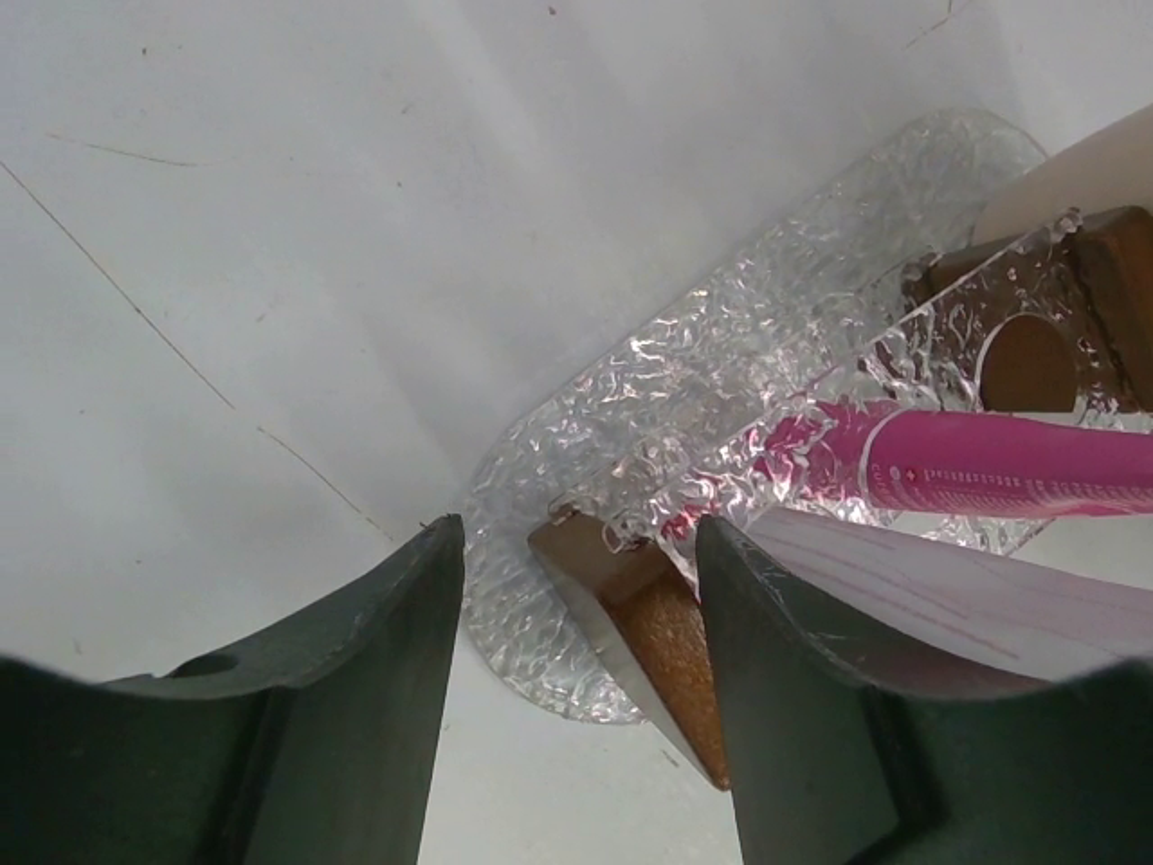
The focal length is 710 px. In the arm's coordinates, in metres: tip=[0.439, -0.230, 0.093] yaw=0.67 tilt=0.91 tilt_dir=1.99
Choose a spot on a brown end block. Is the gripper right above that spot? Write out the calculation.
Brown end block: at (631, 599)
Where the gripper would land: (506, 492)
Error right in the image: about 0.012 m
Error up in the image: about -0.017 m
Image right, in the arm's axes = (cos(yaw), sin(yaw)) = (cos(0.67), sin(0.67)) = (0.784, 0.621)
Image up, in the arm's axes = (-sin(yaw), cos(yaw)) = (-0.621, 0.784)
Move = error right * image right + error up * image up = 0.012 * (0.784, 0.621) + (-0.017) * (-0.621, 0.784) = (0.020, -0.006) m
Goal = tip + move = (0.439, -0.230) + (0.020, -0.006) = (0.459, -0.236) m
Distance to move = sqrt(0.020^2 + (-0.006)^2) = 0.021 m
Lined up (within 0.02 m)? 0.021 >= 0.02, so no
